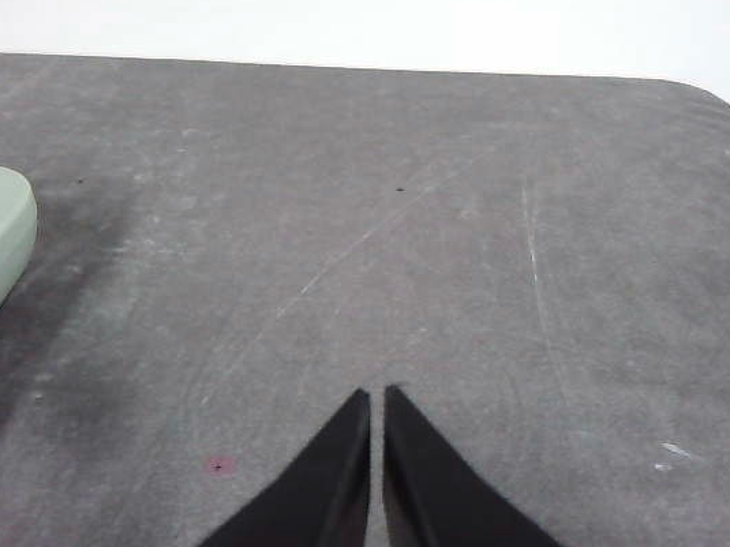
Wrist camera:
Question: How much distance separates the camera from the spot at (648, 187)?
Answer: 476 mm

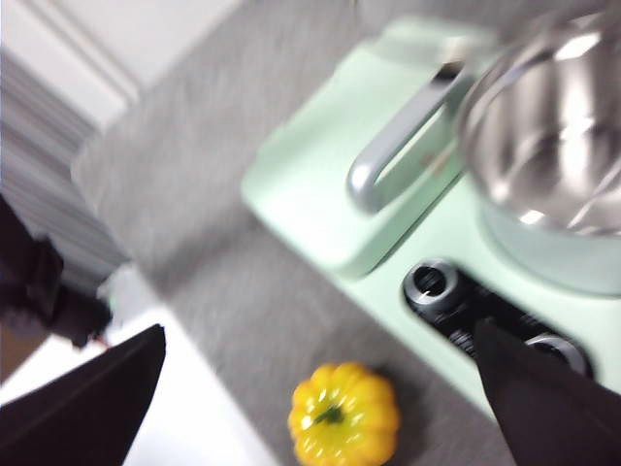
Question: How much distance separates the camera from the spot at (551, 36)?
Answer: 272 mm

